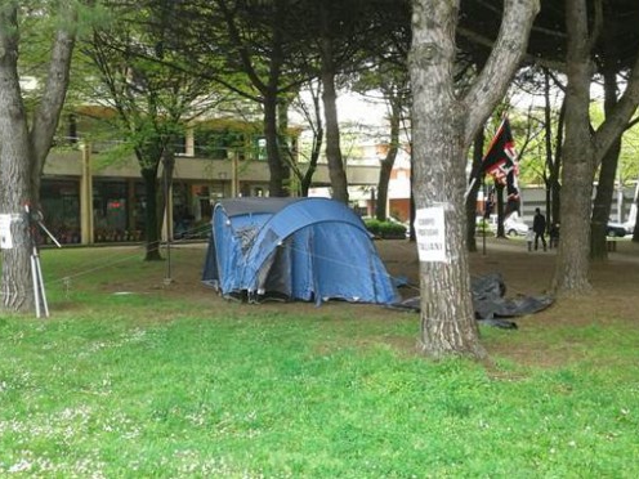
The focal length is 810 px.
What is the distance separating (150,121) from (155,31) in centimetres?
324

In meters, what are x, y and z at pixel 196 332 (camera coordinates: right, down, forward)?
(-1.51, 1.14, 9.86)

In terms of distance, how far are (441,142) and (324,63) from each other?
898 cm

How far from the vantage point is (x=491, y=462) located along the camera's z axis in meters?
4.90

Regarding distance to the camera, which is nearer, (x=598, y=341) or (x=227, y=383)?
(x=227, y=383)

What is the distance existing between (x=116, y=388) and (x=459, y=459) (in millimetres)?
3215

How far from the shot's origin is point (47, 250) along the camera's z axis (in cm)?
2998

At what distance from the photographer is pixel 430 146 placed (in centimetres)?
780

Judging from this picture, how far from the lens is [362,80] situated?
25531mm

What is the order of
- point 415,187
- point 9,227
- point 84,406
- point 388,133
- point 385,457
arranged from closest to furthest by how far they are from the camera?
point 385,457, point 84,406, point 415,187, point 9,227, point 388,133

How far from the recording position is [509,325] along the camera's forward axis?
10.0 meters

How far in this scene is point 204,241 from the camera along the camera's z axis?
1453 inches

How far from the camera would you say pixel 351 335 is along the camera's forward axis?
9.61 metres

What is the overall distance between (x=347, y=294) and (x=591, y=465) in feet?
27.6

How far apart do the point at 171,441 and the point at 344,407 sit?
1415 millimetres

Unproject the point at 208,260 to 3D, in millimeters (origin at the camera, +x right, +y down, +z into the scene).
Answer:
(-2161, 412, 15633)

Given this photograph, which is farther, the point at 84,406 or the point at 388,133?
the point at 388,133

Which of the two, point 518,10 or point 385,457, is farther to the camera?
point 518,10

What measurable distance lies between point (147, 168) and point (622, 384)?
1748 centimetres

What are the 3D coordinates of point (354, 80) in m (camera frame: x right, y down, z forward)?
(1.11, -5.02, 25.51)

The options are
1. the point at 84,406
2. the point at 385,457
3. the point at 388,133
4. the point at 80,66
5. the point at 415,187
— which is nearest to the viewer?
the point at 385,457

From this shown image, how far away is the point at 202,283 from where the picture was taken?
52.3ft

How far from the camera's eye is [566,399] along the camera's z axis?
20.8ft
